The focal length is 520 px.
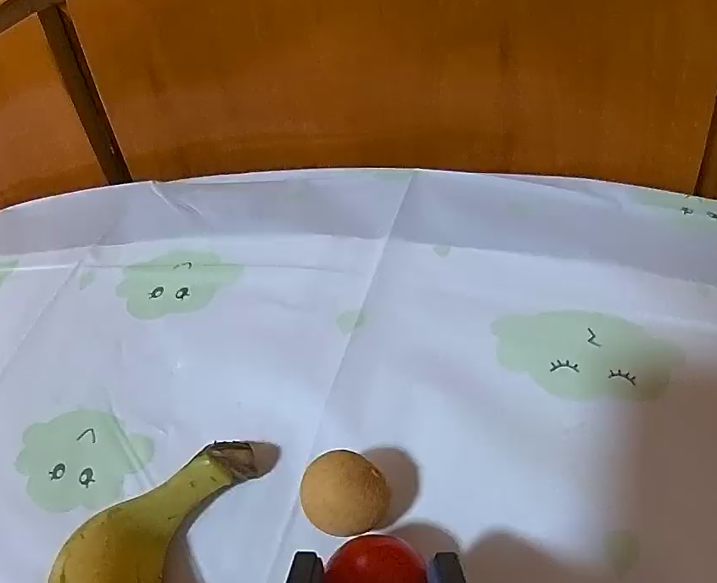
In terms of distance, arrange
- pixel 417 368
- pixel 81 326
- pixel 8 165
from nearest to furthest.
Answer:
pixel 417 368 → pixel 81 326 → pixel 8 165

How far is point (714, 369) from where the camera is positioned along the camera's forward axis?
161 millimetres

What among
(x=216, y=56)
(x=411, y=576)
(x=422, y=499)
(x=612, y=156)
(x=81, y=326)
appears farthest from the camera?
(x=216, y=56)

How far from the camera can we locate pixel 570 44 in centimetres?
22.6

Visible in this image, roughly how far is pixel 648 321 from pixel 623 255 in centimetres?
4.0

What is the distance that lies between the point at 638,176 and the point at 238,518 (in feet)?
0.852

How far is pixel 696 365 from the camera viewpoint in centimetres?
16.4

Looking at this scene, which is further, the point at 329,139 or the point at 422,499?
the point at 329,139

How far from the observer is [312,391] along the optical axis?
17.5 centimetres

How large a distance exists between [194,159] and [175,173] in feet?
0.072

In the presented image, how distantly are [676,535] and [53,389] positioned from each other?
0.242 m

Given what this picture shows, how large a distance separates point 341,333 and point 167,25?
0.222m

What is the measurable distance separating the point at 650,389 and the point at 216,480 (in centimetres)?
14.7

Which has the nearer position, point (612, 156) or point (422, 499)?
point (422, 499)

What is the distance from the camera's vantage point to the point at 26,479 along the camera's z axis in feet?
0.540

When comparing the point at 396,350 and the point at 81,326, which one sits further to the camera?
the point at 81,326

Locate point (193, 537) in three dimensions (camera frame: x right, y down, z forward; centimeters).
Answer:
(-5.1, 7.2, 14.0)

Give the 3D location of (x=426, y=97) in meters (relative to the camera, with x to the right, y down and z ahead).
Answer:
(0.035, -0.107, 0.269)

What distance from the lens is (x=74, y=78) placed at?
30.6 cm

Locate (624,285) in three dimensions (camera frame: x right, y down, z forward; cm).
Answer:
(10.9, -0.8, 19.8)

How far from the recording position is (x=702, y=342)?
17.1 centimetres

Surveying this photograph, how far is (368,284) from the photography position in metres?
0.212

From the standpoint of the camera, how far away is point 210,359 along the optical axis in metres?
0.195
